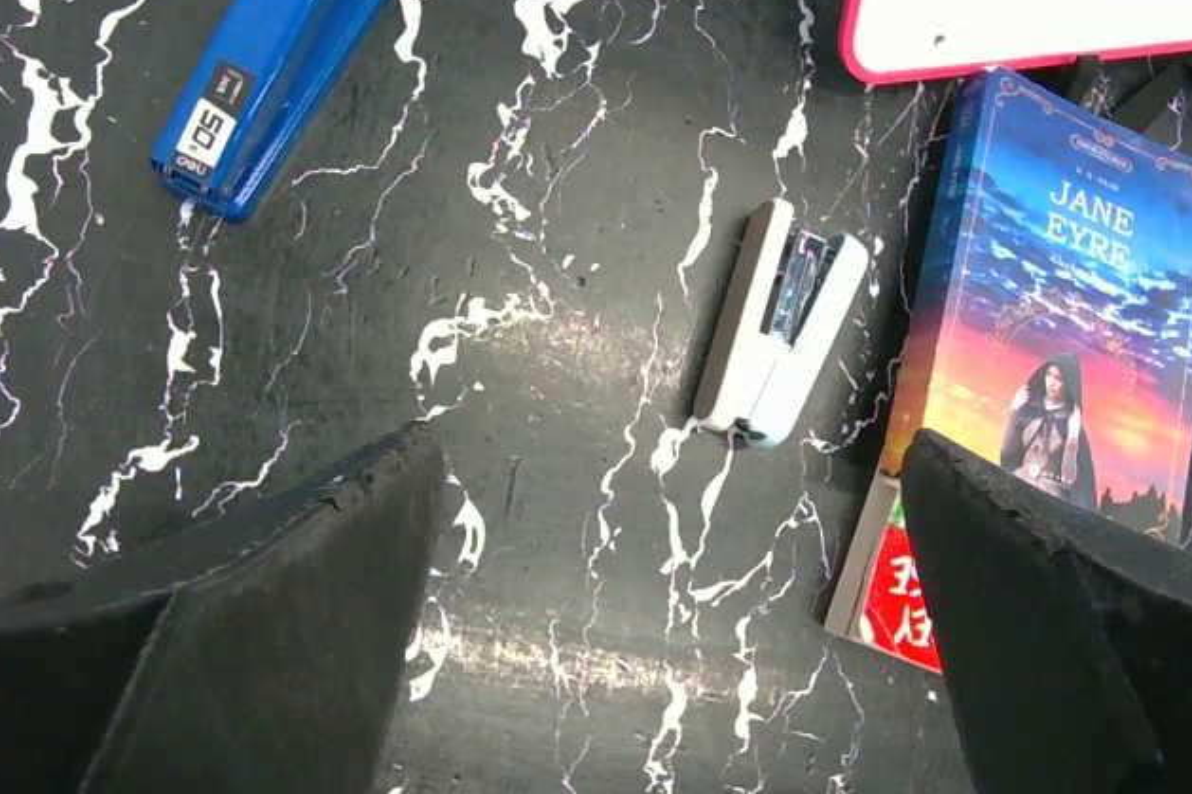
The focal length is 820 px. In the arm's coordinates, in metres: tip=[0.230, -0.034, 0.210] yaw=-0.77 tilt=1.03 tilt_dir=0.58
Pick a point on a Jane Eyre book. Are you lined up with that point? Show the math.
Jane Eyre book: at (1067, 302)
Going straight down, the gripper lands at: (510, 441)
Error right in the picture ≈ 0.251 m
Error up in the picture ≈ 0.065 m
Picture right, in the arm's axes = (cos(yaw), sin(yaw)) = (cos(-0.77), sin(-0.77)) = (0.718, -0.696)
Picture up, in the arm's axes = (-sin(yaw), cos(yaw)) = (0.696, 0.718)
Move = error right × picture right + error up × picture up = 0.251 × (0.718, -0.696) + 0.065 × (0.696, 0.718) = (0.225, -0.128) m
Goal = tip + move = (0.230, -0.034) + (0.225, -0.128) = (0.455, -0.162) m
Length of the move = √(0.225² + (-0.128)²) = 0.259 m
Lined up (within 0.02 m)? 0.259 ≥ 0.02, so no
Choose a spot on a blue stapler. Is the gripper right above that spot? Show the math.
Blue stapler: at (275, 65)
Going straight down, the gripper lands at: (510, 441)
Error right in the picture ≈ -0.089 m
Error up in the picture ≈ 0.127 m
Picture right, in the arm's axes = (cos(yaw), sin(yaw)) = (cos(-0.77), sin(-0.77)) = (0.718, -0.696)
Picture up, in the arm's axes = (-sin(yaw), cos(yaw)) = (0.696, 0.718)
Move = error right × picture right + error up × picture up = -0.089 × (0.718, -0.696) + 0.127 × (0.696, 0.718) = (0.024, 0.153) m
Goal = tip + move = (0.230, -0.034) + (0.024, 0.153) = (0.254, 0.119) m
Length of the move = √(0.024² + 0.153²) = 0.155 m
Lined up (within 0.02 m)? 0.155 ≥ 0.02, so no
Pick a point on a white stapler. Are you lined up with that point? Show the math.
White stapler: at (776, 324)
Going straight down, the gripper lands at: (510, 441)
Error right in the picture ≈ 0.107 m
Error up in the picture ≈ 0.049 m
Picture right, in the arm's axes = (cos(yaw), sin(yaw)) = (cos(-0.77), sin(-0.77)) = (0.718, -0.696)
Picture up, in the arm's axes = (-sin(yaw), cos(yaw)) = (0.696, 0.718)
Move = error right × picture right + error up × picture up = 0.107 × (0.718, -0.696) + 0.049 × (0.696, 0.718) = (0.111, -0.039) m
Goal = tip + move = (0.230, -0.034) + (0.111, -0.039) = (0.341, -0.073) m
Length of the move = √(0.111² + (-0.039)²) = 0.118 m
Lined up (within 0.02 m)? 0.118 ≥ 0.02, so no
